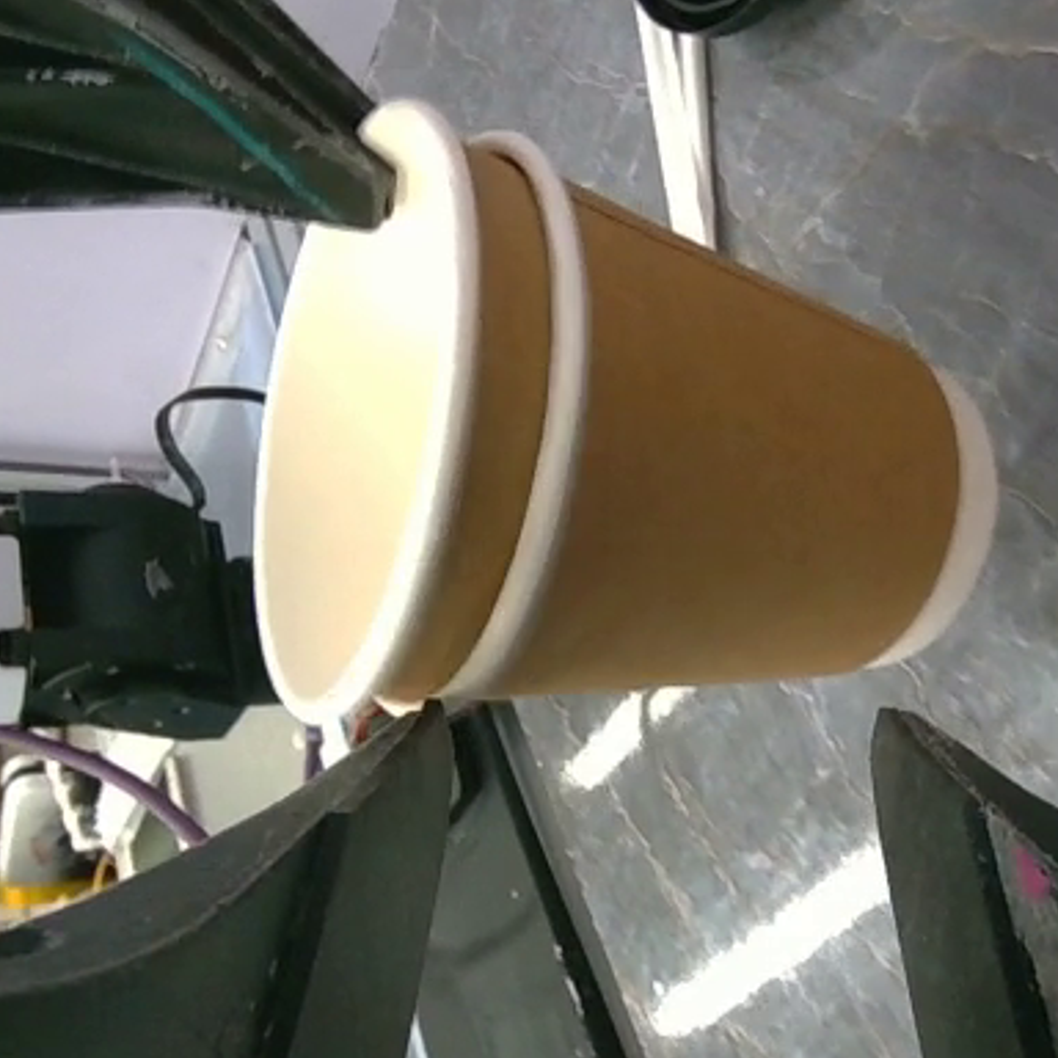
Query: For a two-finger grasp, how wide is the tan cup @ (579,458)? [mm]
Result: around 69 millimetres
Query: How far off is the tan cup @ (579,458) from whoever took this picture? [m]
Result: around 0.13 metres
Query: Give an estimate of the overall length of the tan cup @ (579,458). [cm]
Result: around 11 centimetres
